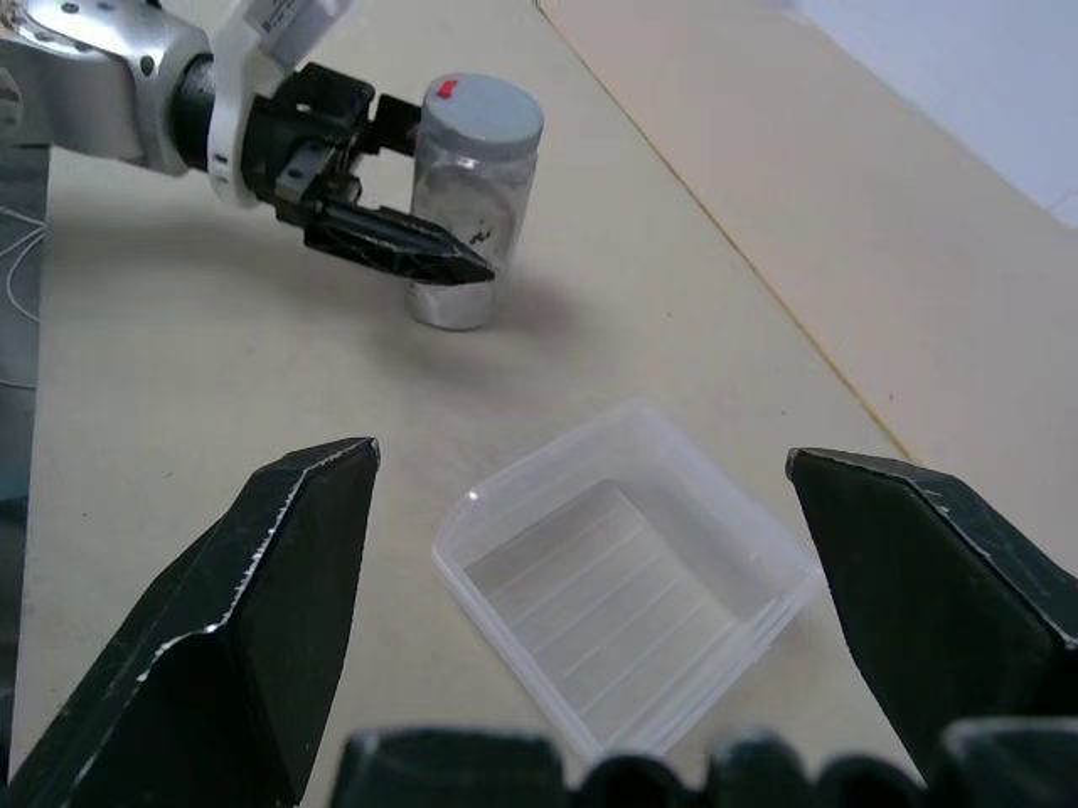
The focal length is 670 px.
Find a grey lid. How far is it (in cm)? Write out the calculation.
Pixel: (480, 116)
Opposite edges: (425, 101), (540, 133)
Size in pixels = √((540 − 425)² + (133 − 101)²) = 119 px
Real size ≈ 4.7 cm
Depth = focal length × real size / size in pixels = 670 × 4.7 / 119 = 26.5 cm
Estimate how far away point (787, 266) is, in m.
0.449
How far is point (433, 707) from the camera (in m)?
0.220
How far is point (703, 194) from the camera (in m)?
0.482
